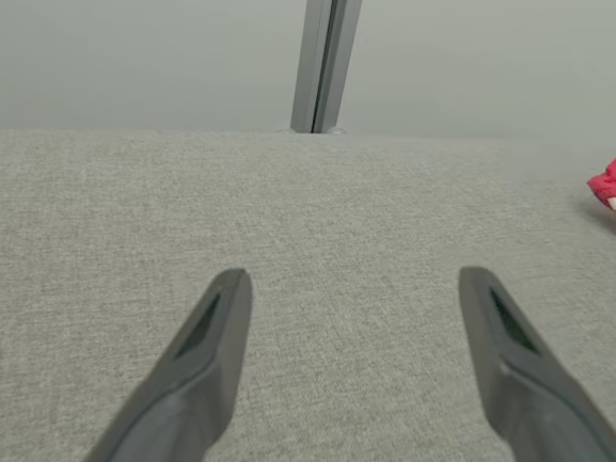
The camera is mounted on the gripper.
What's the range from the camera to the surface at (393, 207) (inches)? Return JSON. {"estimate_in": 11.1}
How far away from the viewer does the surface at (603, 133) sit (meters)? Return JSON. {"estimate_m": 0.825}
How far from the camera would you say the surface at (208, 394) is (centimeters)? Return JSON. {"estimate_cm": 8.1}
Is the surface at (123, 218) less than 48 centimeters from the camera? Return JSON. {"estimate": true}
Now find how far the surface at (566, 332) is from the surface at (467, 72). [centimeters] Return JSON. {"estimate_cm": 57.6}
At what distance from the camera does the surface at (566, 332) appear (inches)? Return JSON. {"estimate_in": 8.3}
